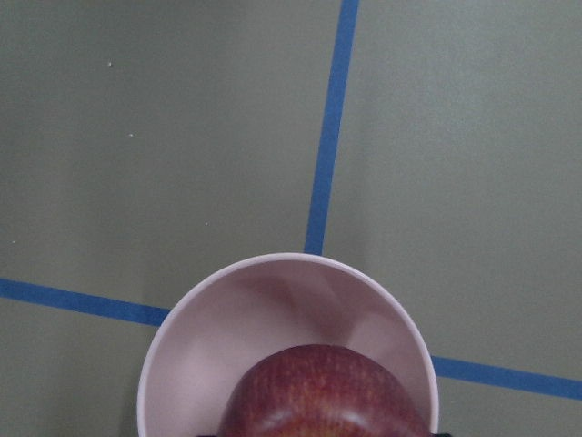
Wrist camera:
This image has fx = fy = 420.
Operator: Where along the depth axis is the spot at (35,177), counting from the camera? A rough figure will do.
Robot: about 23 cm
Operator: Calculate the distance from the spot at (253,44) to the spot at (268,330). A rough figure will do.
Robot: about 16 cm
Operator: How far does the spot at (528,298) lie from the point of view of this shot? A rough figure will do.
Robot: about 23 cm
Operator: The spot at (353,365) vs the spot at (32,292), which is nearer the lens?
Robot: the spot at (353,365)
